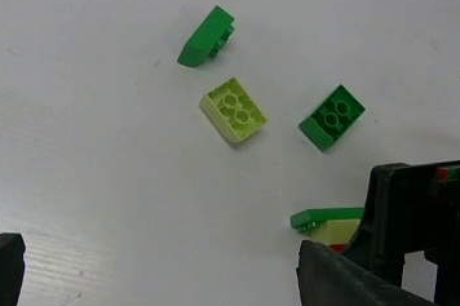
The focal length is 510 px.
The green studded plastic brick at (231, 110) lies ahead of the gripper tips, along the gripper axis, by 0.229 m.
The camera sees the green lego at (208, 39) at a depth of 0.404 m.
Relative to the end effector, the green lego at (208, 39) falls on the right.
